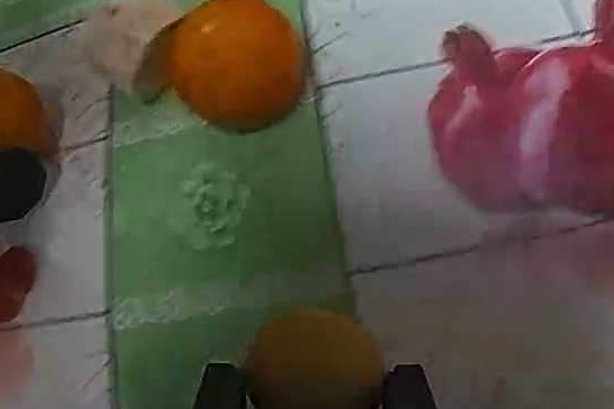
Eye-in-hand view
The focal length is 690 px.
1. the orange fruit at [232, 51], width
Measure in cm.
Looks like 3.1 centimeters.
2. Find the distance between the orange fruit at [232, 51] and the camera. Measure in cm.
15.1 centimeters.
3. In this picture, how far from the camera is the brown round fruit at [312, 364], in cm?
I'd say 11.5 centimeters.
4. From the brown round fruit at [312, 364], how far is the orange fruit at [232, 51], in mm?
Roughly 73 millimeters.
